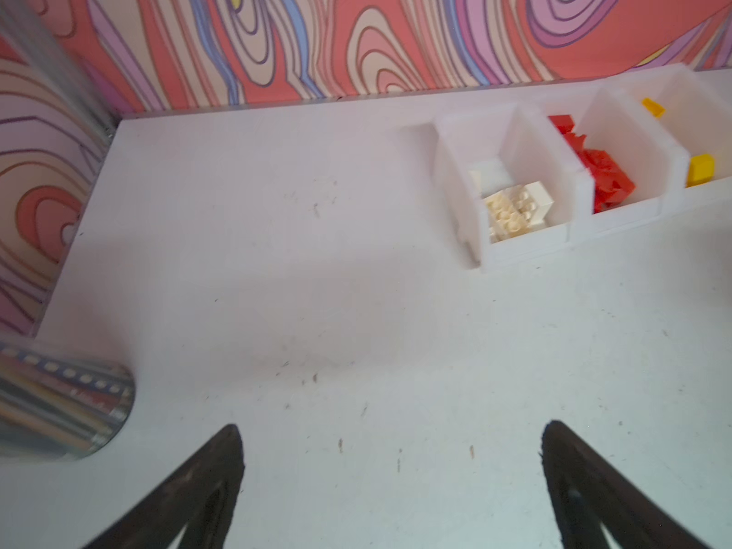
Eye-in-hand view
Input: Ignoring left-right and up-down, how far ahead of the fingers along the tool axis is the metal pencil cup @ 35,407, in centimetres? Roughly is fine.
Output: Roughly 10 cm.
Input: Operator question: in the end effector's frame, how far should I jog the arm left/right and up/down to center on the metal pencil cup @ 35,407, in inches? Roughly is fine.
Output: Go 10 in to the left and 4 in down.
